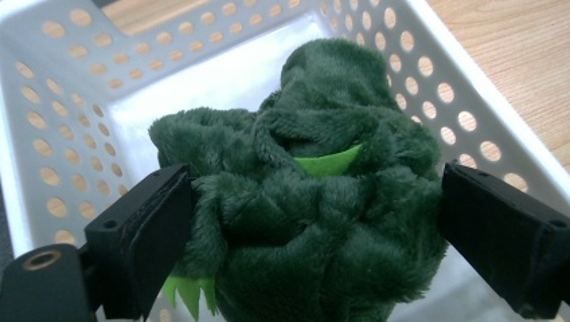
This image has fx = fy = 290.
Prompt: The spot at pixel (539, 39) to the spot at pixel (471, 181), how far?
A) 11.0 inches
B) 4.7 inches
C) 7.2 inches
Response: C

Prompt: For this photo, is the spot at pixel (192, 230) or the spot at pixel (539, 39) closer to the camera?
A) the spot at pixel (192, 230)
B) the spot at pixel (539, 39)
Response: A

Prompt: Find the depth of the spot at pixel (549, 165).
A) 3.6 inches
B) 1.6 inches
Response: A

Prompt: Checking: how far is the spot at pixel (276, 236) from my camera right now?
A) 3.5 inches
B) 6.5 inches
C) 1.9 inches
Response: A

Prompt: How far into the scene is the spot at pixel (471, 181), counting from the camera?
A) 4.7 inches
B) 3.0 inches
Response: B

